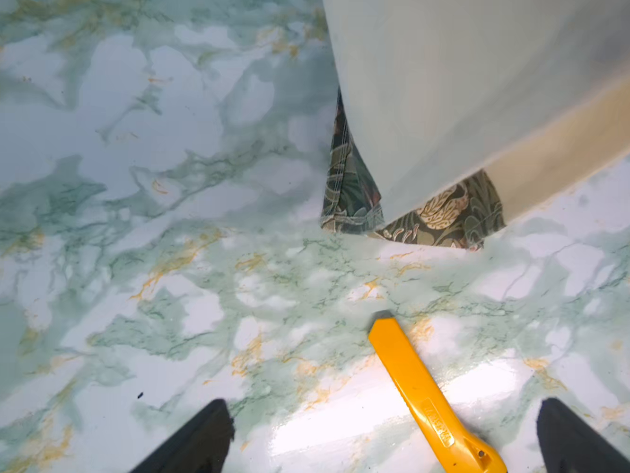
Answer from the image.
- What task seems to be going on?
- The gripper seems to be reaching to pick up the slim orange tool.
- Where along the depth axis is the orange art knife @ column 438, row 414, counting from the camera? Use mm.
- 215 millimeters
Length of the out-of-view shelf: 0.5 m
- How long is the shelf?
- The shelf is 0.5 m long.
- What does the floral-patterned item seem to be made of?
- Woven fabric, it seems
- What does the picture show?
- A gripper's two dark fingertips over a marble-patterned surface, with a slim orange tool and a pale sheet-like item lying partly over patterned fabric.
